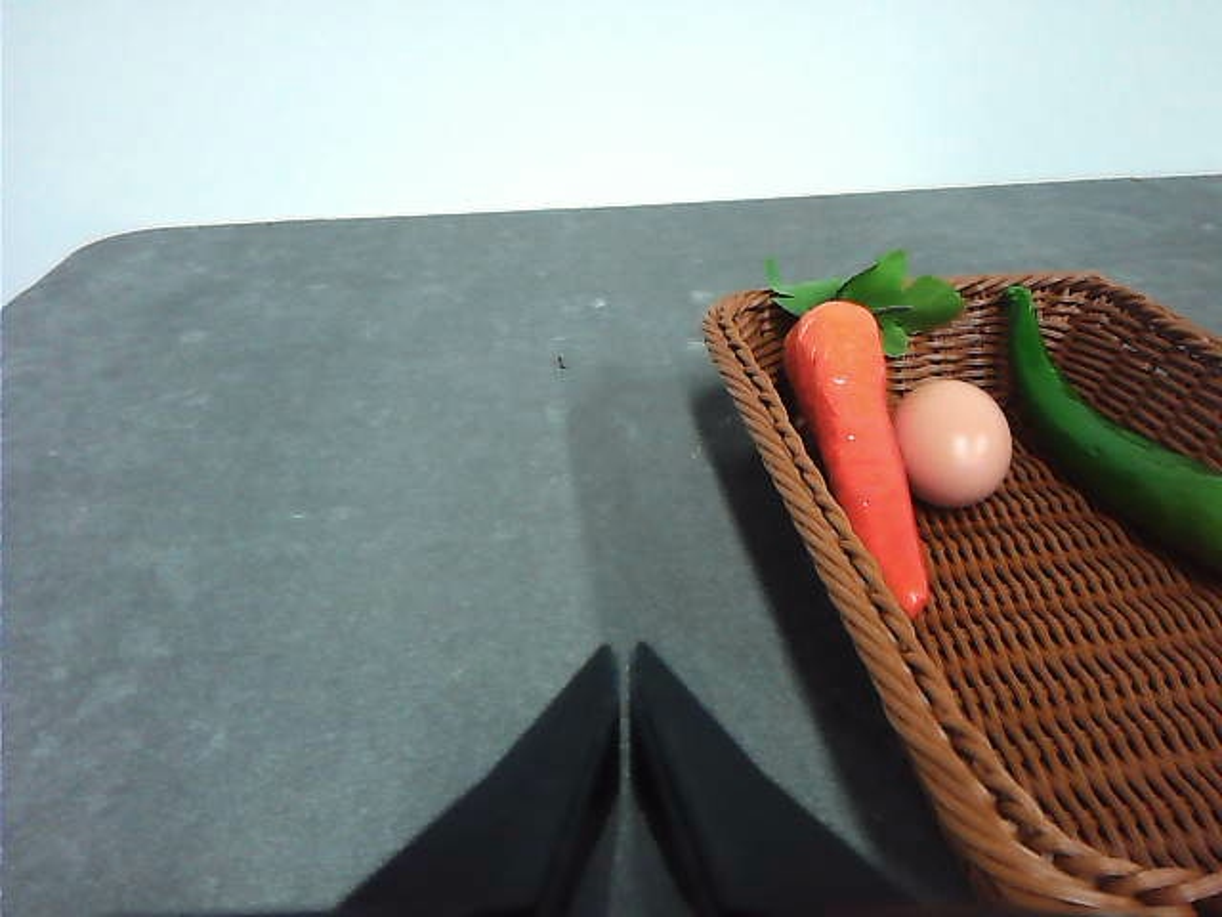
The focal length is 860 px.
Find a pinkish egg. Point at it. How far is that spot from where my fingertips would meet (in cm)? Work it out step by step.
Where the fingertips would meet: at (632, 667), depth ≈ 12.3 cm
Pinkish egg: at (951, 430), depth ≈ 32.0 cm
Forward = object depth - fingertip depth = 32.0 - 12.3 = 19.7 cm
Right of the fingertips ≈ 11.9 cm
Down from the fingertips ≈ -4.0 cm
Straight-line distance = √(forward² + right² + down²) = √(19.7² + 11.9² + (-4.0)²) = 23.4 cm
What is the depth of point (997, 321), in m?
0.399
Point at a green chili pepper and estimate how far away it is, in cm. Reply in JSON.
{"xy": [1142, 482], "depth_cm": 31.0}
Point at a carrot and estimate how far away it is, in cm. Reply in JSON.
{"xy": [833, 344], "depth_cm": 34.2}
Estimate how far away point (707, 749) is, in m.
0.090
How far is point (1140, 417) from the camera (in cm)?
36.4
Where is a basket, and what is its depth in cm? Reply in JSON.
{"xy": [1051, 692], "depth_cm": 26.0}
